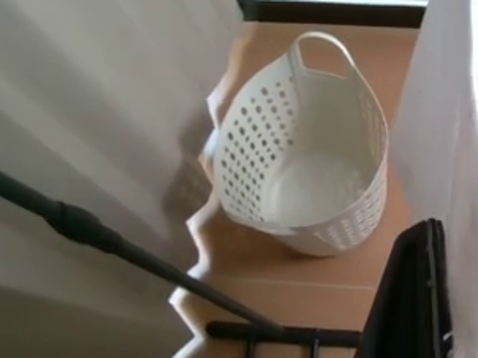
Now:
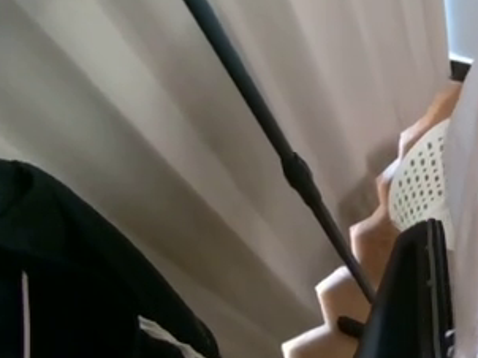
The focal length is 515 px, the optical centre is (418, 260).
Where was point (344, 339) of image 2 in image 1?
[221, 344]
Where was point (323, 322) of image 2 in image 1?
[192, 334]
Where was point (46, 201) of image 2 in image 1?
out of view
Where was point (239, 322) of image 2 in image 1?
out of view
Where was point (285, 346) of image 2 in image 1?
out of view
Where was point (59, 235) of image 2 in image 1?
out of view
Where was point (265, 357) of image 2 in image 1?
out of view
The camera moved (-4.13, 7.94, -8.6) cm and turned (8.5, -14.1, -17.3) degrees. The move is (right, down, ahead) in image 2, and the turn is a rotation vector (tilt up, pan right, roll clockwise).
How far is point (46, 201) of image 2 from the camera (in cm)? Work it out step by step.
Match in image 1: out of view, so can't triangulate
Estimated depth ~ 45.8 cm
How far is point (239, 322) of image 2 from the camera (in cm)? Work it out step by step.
Match in image 1: out of view, so can't triangulate
Estimated depth ~ 113.7 cm
